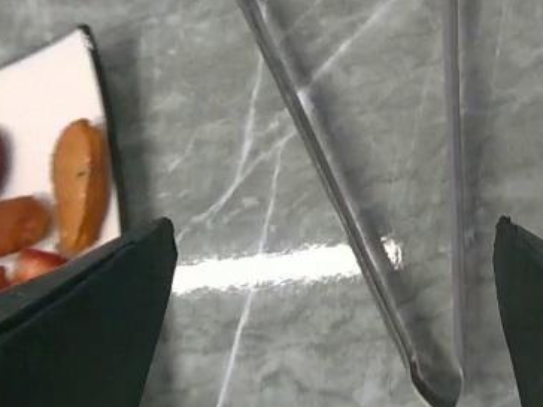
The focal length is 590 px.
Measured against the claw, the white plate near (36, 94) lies left.
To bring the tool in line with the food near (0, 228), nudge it left.
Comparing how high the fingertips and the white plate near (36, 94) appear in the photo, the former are lower.
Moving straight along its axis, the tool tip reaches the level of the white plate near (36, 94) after 154 mm.
